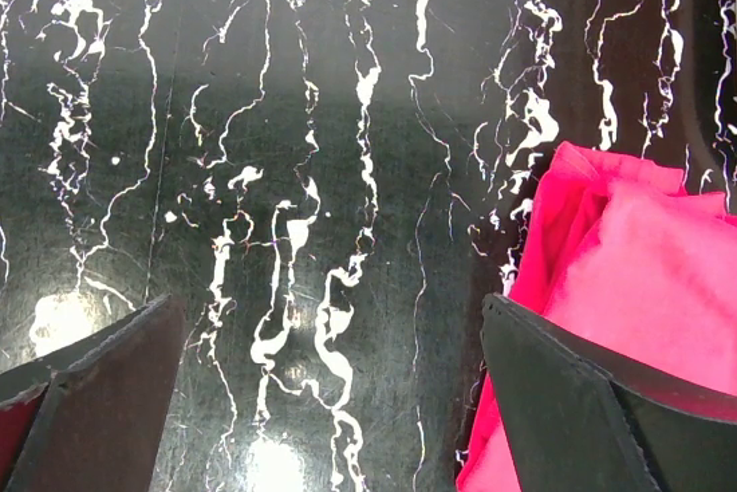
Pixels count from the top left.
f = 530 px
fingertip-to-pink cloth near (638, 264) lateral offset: right 17 cm
